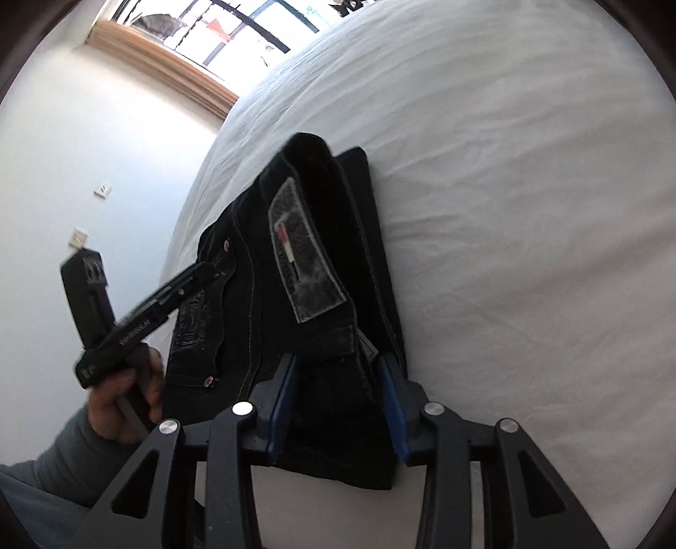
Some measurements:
Under 40 cm from the camera, point (314, 123)? Yes or no?

yes

Where along the depth axis is point (382, 437), counting from the camera, in centimeters? Tell me briefly.

Somewhere near 10.5 cm.

Which would the camera see as farther away: point (390, 319) or point (538, 374)? Tell me briefly.

Point (390, 319) sits farther back.

Depth of point (468, 238) from the viewer, in centimeters? Tell me briefly.

It's about 11.7 cm away.

Camera distance of point (404, 77), in centimeters? Tell me briefly.

Somewhere near 20.1 cm.

How far into the scene is point (276, 77), counting from the camera, in centimeters? Tell me briefly.

Somewhere near 63.1 cm.

Estimate the real-world distance between point (382, 437) and point (390, 319). In centimeters, please. Tell me briefly.

Approximately 5.7 cm.

Tell me how far it is between point (276, 77) and point (404, 77). In centimeters, please. Tell me briefly.

Looks like 70.3 cm.

